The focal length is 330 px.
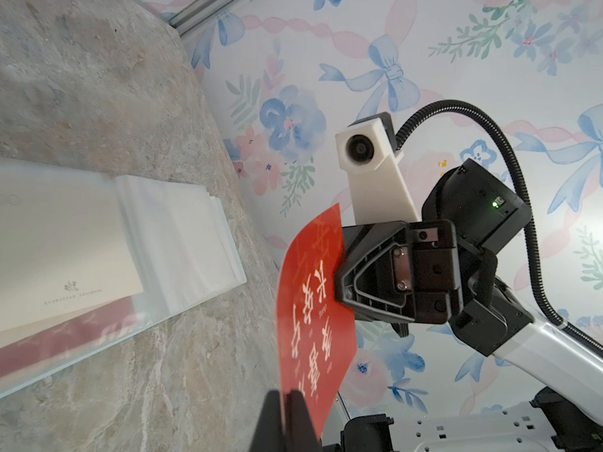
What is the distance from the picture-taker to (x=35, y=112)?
27.8cm

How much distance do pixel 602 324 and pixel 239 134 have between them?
2.680 ft

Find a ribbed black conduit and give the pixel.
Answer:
[452, 103]

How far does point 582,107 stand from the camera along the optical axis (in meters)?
0.613

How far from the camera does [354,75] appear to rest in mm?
672

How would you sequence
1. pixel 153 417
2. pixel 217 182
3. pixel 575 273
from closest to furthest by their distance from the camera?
pixel 153 417 < pixel 217 182 < pixel 575 273

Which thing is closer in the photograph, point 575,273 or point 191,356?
point 191,356

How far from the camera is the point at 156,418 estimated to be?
296 millimetres

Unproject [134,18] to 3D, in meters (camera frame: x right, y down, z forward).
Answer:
(-0.268, -0.310, 0.503)

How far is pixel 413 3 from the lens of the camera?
631 mm

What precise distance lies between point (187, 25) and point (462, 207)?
0.667 m

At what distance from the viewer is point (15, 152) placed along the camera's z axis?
0.250m

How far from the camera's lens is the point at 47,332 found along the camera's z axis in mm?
210

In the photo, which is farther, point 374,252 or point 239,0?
point 239,0

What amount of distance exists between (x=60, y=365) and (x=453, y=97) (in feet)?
2.318

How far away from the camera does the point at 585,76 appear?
604mm

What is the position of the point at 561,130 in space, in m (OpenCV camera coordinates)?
(0.476, -0.165, 0.625)

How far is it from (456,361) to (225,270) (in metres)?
0.581
